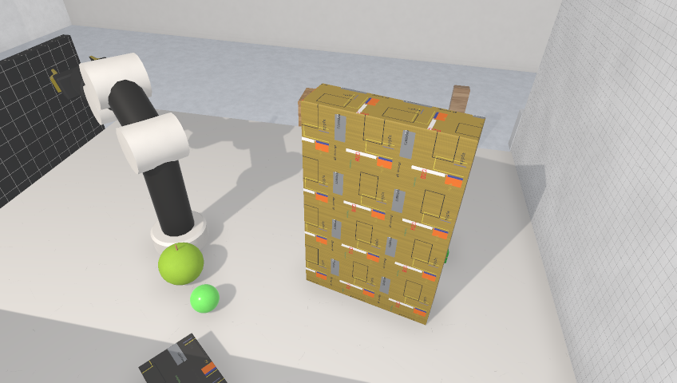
The box seen at (382, 194) and the ball seen at (204, 298) are 288 mm apart.
The camera is separated from the box seen at (382, 194) by 464 mm.
The distance between the camera and the ball seen at (204, 298) comes out to 550 mm.
